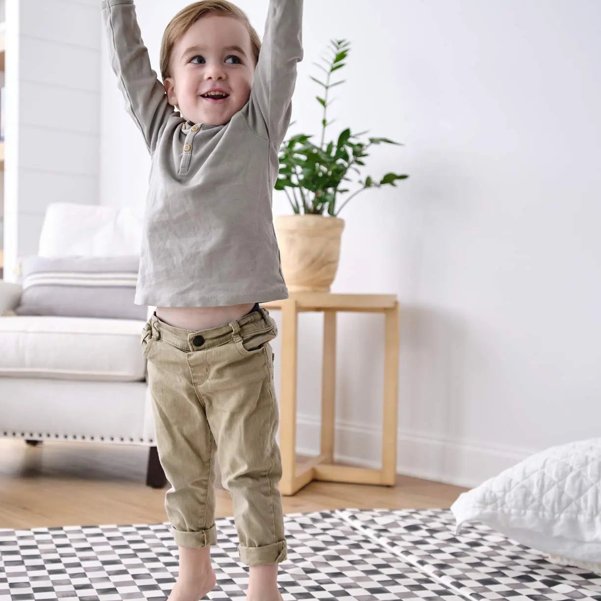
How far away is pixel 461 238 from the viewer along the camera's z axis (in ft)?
8.01

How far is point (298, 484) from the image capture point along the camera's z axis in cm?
227

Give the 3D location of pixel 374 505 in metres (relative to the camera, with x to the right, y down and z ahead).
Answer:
(0.18, 0.49, 2.12)

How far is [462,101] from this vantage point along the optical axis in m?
2.43

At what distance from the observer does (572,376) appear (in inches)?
86.9

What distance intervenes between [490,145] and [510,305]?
421 mm

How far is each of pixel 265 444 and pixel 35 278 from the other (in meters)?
1.66

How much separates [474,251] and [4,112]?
2.10 m

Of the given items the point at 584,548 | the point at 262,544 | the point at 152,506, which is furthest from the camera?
the point at 152,506

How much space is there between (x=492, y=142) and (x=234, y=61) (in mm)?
1307

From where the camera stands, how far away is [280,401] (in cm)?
232

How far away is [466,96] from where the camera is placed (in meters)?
2.42

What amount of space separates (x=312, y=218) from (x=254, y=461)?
4.17ft

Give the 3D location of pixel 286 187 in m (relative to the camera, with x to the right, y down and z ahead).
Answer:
(-0.04, -0.35, 2.76)

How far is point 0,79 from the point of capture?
3.79 meters

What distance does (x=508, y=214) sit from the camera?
234 cm

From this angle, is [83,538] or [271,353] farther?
[83,538]

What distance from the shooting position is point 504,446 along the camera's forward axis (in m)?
2.34

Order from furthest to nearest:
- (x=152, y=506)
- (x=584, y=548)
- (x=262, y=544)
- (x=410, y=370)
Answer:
(x=410, y=370)
(x=152, y=506)
(x=584, y=548)
(x=262, y=544)

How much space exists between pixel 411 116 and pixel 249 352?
5.06ft

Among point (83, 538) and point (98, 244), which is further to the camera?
point (98, 244)

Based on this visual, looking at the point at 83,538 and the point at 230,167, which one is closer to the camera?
the point at 230,167

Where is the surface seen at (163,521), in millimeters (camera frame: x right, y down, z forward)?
(-292, 471, 1883)
